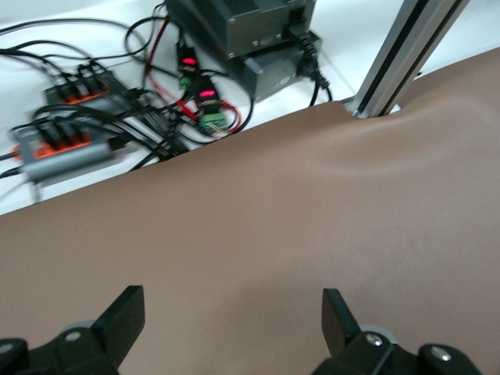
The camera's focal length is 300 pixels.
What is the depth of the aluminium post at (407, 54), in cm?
34.6
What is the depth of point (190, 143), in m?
0.393
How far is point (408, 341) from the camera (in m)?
0.297
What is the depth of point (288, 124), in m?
0.401
